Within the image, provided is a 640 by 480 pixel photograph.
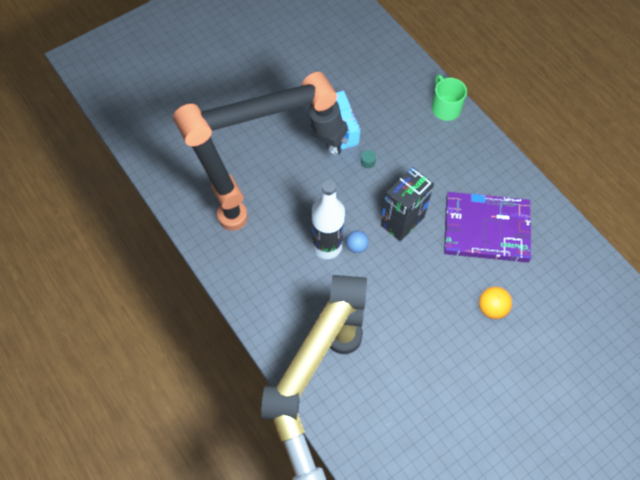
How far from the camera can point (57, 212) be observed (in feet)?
8.794

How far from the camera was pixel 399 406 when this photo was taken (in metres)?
1.716

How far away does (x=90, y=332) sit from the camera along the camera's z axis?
2484mm

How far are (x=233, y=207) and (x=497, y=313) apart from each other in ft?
2.228

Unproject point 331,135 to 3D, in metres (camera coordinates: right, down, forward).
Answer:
(0.027, -0.246, 1.758)

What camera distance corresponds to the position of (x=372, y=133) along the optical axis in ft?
6.699

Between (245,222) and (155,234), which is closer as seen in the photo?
(245,222)

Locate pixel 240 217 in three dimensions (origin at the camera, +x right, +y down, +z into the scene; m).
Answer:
(-0.201, -0.057, 1.887)

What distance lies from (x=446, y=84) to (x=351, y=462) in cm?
103.7

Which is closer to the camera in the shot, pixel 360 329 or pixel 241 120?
pixel 241 120

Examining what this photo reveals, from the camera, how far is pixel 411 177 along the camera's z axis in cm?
177.8

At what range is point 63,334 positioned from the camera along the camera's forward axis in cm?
248.1

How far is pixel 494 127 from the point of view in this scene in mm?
2053

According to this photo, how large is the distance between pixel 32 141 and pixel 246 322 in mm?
1471

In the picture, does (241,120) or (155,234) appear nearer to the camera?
(241,120)

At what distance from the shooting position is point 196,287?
2.557 metres

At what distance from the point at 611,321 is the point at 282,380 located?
0.834 meters
